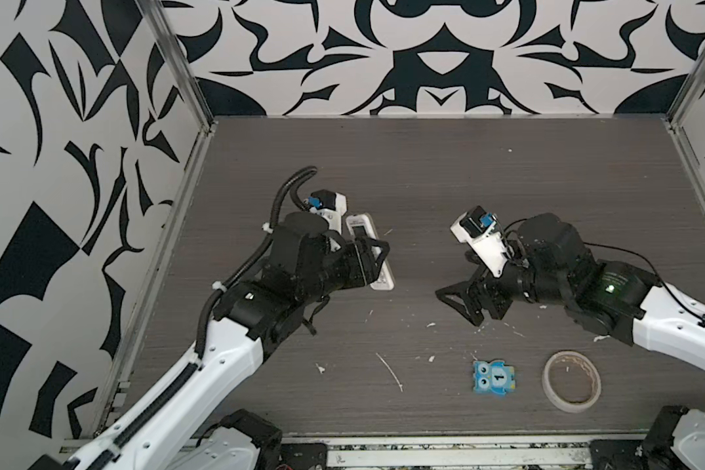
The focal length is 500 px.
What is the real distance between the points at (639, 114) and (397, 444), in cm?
95.6
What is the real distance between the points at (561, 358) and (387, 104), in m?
0.709
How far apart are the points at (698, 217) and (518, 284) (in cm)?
63.0
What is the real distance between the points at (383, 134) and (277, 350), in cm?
73.8
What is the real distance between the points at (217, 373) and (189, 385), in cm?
2.7
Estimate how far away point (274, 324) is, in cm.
55.7
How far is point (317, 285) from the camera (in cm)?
64.9
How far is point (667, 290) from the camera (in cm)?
54.1
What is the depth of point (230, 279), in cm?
60.2
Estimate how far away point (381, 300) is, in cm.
92.0
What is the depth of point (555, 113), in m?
1.270
